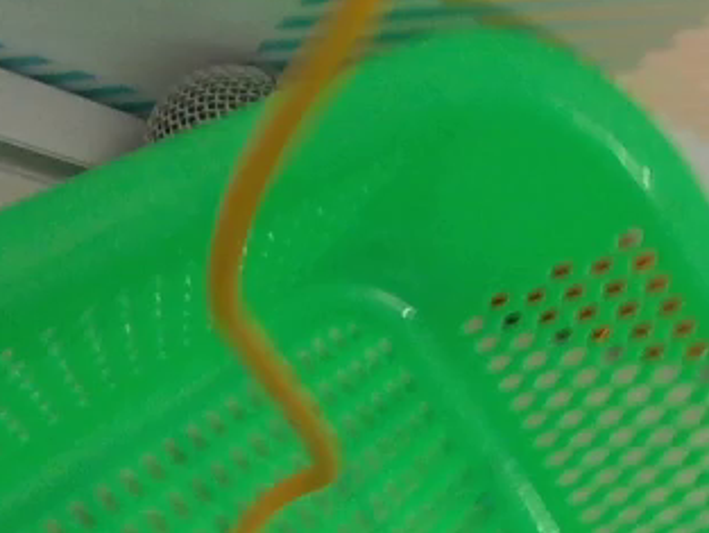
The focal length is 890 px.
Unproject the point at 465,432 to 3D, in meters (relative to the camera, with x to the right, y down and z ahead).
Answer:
(0.036, 0.053, 0.283)

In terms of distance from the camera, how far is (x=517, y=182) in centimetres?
22.8

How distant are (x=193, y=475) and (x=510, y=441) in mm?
104

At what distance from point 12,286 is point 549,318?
0.165 m

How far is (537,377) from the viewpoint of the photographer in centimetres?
27.0

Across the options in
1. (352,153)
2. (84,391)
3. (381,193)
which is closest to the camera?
(352,153)

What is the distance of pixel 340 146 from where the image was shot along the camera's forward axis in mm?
174

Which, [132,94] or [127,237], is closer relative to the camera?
[127,237]

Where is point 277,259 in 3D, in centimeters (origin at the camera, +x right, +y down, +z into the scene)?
(-1.8, -0.2, 22.3)

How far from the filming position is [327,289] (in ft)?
0.869

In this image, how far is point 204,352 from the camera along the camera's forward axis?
240 mm

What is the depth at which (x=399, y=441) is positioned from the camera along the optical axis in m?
0.270

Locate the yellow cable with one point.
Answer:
(229,259)

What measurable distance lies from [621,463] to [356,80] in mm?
152

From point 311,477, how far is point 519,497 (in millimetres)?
78

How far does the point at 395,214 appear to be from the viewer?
9.42 inches

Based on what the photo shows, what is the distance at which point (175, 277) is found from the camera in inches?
6.69

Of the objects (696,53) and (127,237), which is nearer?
(127,237)
